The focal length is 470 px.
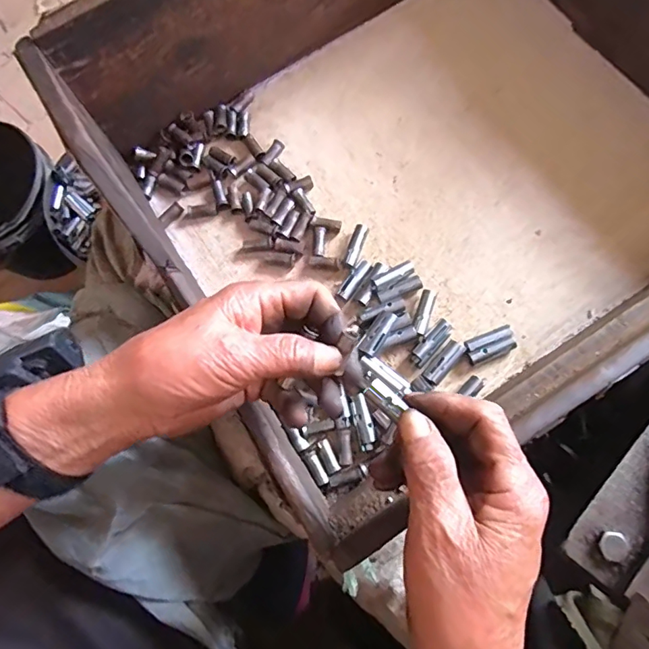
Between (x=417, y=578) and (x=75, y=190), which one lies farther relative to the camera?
(x=75, y=190)

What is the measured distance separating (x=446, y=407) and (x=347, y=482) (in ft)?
0.458

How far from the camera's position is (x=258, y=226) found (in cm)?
40.6

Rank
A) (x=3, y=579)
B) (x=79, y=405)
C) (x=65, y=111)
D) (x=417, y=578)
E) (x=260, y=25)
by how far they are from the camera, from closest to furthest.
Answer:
(x=417, y=578) < (x=79, y=405) < (x=65, y=111) < (x=3, y=579) < (x=260, y=25)

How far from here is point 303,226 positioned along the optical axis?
1.317ft

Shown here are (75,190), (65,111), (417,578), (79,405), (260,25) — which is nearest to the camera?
(417,578)

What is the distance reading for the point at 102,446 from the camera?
248mm

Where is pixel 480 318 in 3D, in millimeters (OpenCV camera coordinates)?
(124, -5, 375)

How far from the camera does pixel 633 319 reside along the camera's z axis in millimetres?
323

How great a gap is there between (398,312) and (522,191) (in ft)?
0.499

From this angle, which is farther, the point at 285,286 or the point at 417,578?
the point at 285,286

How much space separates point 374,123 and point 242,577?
0.445m

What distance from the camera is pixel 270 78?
44.7 cm

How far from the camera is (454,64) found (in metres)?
0.441

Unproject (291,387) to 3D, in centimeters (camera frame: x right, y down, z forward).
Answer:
(-1.9, 3.7, 27.9)

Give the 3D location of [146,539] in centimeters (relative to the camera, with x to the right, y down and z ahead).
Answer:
(-12.7, 15.3, 33.7)

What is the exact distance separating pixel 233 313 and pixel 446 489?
133 mm

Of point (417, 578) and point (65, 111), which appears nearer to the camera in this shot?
point (417, 578)

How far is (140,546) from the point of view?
1.092ft

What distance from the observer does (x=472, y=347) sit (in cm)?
35.9

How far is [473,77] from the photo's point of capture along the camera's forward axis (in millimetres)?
435

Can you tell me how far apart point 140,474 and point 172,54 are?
12.59 inches

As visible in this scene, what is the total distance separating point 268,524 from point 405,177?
31.9 centimetres
